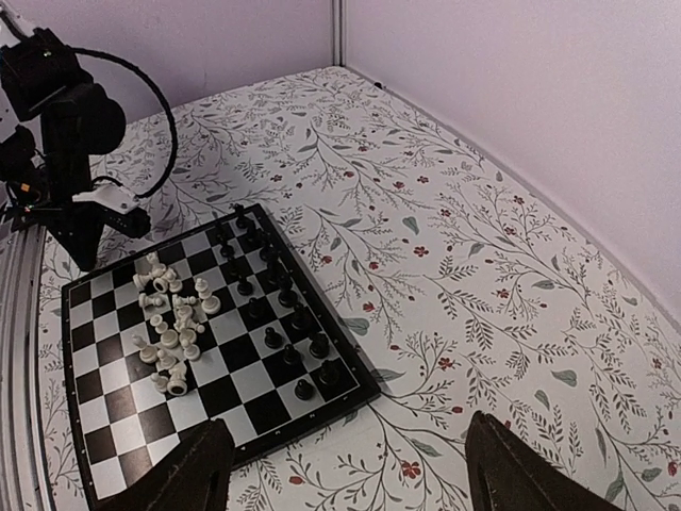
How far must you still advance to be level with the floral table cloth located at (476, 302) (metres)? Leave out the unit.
0.246
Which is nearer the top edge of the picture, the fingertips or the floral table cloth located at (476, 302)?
the floral table cloth located at (476, 302)
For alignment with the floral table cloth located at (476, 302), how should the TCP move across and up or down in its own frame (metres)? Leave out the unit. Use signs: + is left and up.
(-0.142, -0.117)
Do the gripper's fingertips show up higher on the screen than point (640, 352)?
no
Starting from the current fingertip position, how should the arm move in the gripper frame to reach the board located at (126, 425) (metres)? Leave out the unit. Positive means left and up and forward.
(0.192, -0.160, 0.106)
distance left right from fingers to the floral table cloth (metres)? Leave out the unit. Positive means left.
-0.142
